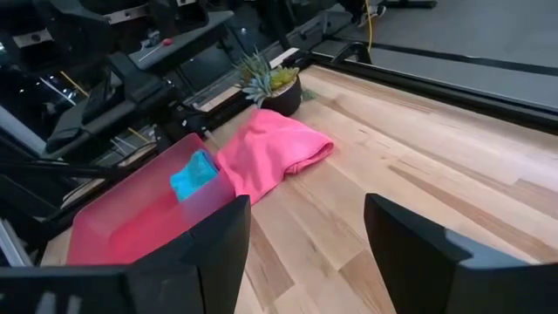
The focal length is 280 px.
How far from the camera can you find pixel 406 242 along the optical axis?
7.6cm

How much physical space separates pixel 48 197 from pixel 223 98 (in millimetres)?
471

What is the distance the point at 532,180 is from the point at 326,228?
218mm

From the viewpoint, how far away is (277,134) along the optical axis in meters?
0.479

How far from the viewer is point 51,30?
242 millimetres

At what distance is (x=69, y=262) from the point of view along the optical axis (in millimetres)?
393

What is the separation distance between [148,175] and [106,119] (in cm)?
55.6

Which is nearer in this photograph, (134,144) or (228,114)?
(228,114)

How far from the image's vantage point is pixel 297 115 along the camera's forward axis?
22.26 inches

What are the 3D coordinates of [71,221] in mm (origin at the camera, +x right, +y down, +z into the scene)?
(-472, 141, 620)

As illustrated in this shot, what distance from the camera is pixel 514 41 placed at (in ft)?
6.067

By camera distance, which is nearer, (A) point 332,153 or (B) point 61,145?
(A) point 332,153

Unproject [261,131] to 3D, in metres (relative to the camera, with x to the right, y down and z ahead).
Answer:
(-0.039, -0.049, 0.509)

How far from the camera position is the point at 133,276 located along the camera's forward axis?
1.47 inches

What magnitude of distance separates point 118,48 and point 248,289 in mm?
293

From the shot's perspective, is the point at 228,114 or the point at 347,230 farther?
the point at 228,114

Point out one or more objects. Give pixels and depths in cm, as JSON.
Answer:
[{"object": "small spiky green plant", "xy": [271, 83], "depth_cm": 53.0}]

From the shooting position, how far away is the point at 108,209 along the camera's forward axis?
505 mm
